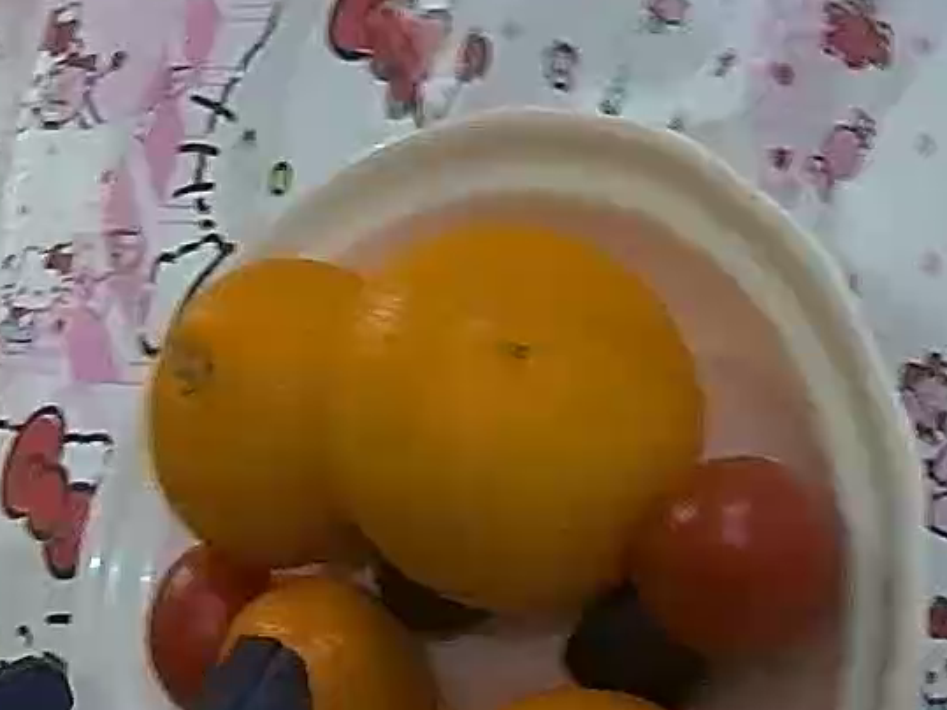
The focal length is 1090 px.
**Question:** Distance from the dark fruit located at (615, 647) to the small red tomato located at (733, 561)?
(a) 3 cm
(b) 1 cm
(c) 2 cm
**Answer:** a

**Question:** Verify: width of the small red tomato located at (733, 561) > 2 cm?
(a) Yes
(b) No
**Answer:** a

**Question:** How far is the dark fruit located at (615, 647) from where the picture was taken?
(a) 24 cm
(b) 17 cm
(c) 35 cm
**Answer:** b

